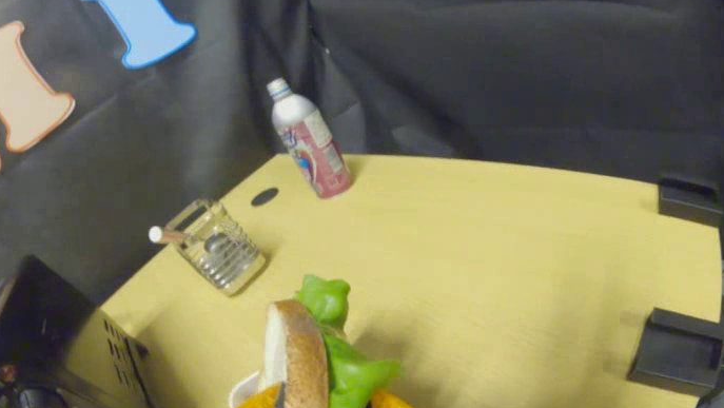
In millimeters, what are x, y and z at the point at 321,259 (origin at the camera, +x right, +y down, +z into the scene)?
(-42, 67, 357)

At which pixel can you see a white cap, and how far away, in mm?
(278, 89), 402 mm

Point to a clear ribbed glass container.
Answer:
(219, 246)

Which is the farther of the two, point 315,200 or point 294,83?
point 294,83

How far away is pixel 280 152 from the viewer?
0.790m

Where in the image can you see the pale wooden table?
(485,275)

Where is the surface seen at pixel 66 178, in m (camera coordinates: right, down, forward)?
(-0.520, -0.076, 0.452)

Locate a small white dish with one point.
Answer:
(245, 386)

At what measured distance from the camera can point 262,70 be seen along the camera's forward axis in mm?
723

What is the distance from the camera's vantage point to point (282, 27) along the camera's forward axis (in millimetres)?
751

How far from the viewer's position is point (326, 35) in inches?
32.34

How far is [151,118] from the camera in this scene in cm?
56.4

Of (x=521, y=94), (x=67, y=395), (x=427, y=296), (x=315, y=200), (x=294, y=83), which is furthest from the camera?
(x=294, y=83)

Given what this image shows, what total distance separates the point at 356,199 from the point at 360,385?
1.125ft

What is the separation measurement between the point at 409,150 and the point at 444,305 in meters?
0.762

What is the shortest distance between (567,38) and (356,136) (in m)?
0.649

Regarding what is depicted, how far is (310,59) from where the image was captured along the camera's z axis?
0.840 meters

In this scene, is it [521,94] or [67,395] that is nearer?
[67,395]

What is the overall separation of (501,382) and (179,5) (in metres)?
0.869

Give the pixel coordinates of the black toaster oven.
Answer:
(47, 403)

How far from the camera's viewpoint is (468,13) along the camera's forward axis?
0.573m

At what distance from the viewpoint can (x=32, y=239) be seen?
1.326 ft
